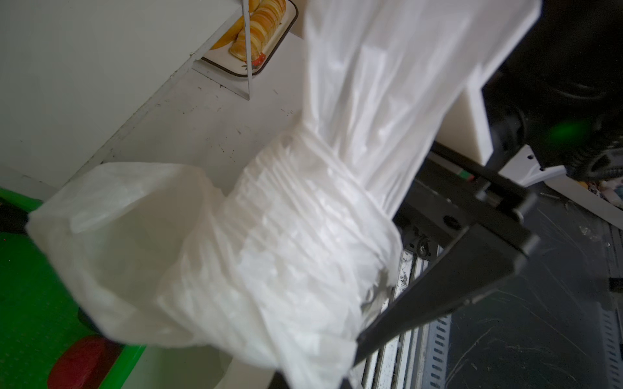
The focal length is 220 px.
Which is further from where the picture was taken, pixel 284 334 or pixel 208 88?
pixel 208 88

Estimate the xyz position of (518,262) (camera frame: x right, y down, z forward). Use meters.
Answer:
(0.072, 0.022, 0.075)

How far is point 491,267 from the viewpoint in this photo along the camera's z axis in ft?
0.255

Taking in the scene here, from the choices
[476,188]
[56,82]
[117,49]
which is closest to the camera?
[476,188]

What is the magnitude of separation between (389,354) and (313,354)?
0.350 m

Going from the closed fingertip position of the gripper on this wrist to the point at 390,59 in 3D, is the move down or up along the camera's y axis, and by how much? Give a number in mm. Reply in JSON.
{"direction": "up", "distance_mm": 82}

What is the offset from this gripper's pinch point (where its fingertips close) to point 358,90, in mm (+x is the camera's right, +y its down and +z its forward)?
(13, -76, -39)

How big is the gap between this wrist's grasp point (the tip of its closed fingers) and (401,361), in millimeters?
340

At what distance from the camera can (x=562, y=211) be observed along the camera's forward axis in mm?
519

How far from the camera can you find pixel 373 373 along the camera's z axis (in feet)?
1.065

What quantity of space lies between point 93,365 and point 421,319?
1.055ft

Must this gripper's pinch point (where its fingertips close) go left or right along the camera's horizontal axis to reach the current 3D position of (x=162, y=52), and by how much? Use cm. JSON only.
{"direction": "left", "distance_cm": 15.7}

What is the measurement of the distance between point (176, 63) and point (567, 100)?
308 mm

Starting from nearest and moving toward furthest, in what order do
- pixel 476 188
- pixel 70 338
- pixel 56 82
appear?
pixel 476 188 → pixel 56 82 → pixel 70 338

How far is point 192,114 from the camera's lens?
39.2cm

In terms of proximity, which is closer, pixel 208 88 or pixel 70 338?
pixel 70 338

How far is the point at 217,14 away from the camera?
0.864 feet

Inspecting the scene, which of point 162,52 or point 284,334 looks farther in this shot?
point 162,52

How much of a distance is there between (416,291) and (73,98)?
0.303 m

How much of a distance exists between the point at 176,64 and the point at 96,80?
0.235 feet

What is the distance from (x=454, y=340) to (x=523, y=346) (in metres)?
0.143

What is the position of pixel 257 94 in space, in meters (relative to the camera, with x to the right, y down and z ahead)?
(-0.108, -0.189, 0.437)

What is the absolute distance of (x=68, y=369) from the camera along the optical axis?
0.705 ft

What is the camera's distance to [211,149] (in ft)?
1.242

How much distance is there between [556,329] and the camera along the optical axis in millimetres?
414

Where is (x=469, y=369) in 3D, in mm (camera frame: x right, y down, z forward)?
(258, 268, 355)

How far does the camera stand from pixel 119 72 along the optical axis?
0.213 metres
